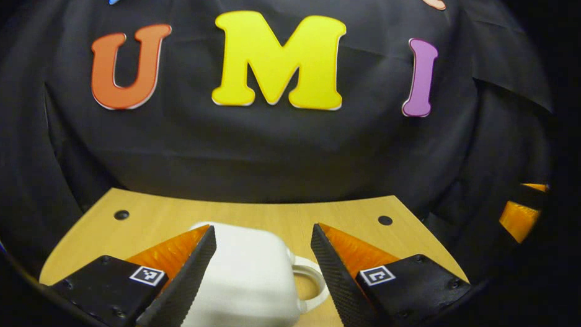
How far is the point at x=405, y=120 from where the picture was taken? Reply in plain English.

The distance between the camera and the point at x=405, y=120 comes out to 539 mm.

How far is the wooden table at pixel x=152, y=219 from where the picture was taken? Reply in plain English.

The distance between the camera and the wooden table at pixel x=152, y=219 comes out to 431 mm.

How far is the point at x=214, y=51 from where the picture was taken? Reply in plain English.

The distance between the camera and the point at x=214, y=51 comes out to 382 mm.

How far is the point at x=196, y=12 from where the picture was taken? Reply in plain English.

The distance between the camera and the point at x=196, y=12 comes out to 321 mm.

